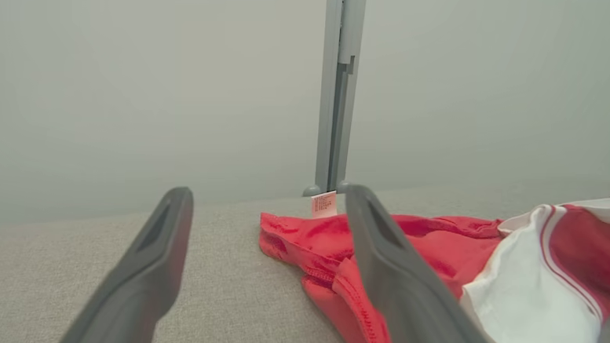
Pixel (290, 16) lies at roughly 0.650 m from the camera.
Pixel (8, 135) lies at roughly 0.564 m from the camera.
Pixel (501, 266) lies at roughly 0.253 m from the camera.
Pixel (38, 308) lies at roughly 0.269 m from the camera.
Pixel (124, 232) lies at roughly 0.382 m from the camera.
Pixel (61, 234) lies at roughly 0.376 m from the camera.
